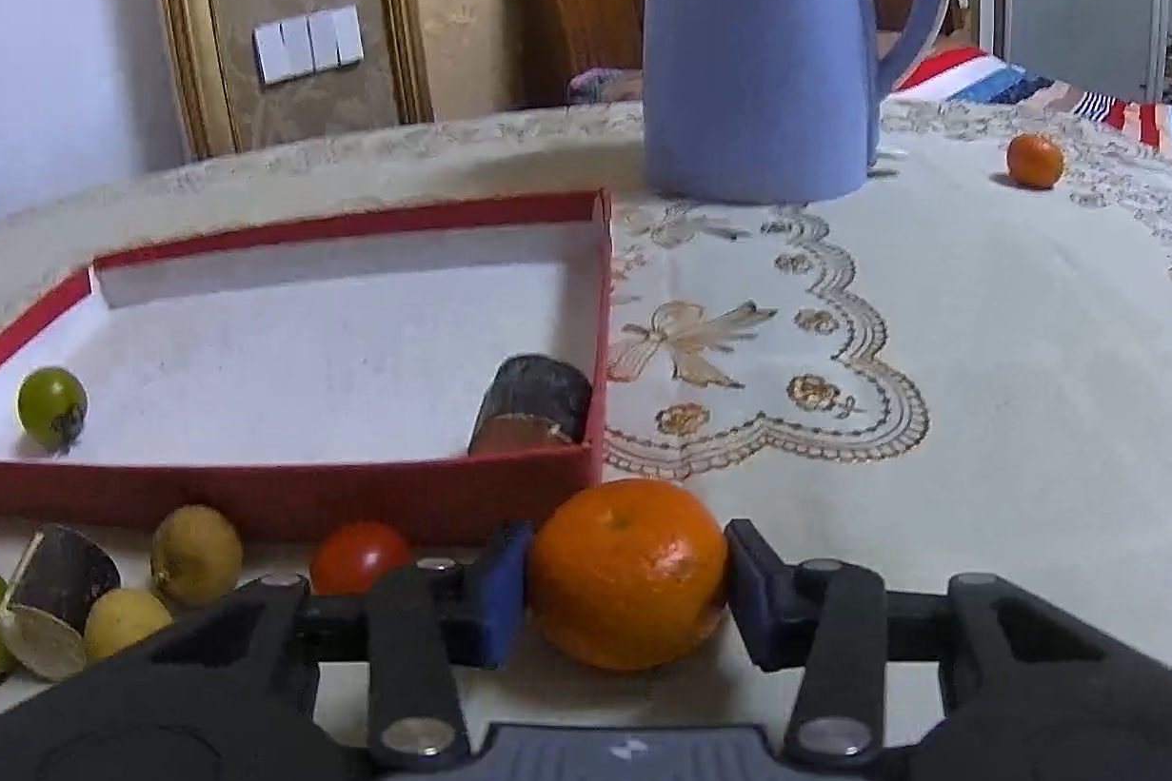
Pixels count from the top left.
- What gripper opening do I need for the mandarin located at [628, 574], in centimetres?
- Just about 3.5 centimetres.
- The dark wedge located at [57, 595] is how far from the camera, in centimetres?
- It's 13.5 centimetres away.
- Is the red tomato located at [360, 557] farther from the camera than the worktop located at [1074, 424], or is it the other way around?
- The worktop is more distant.
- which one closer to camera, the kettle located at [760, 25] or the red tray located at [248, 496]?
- Going with the red tray.
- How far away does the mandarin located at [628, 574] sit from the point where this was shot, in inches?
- Somewhere near 4.6 inches.
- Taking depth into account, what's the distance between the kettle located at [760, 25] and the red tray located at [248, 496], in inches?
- It's about 13.6 inches.
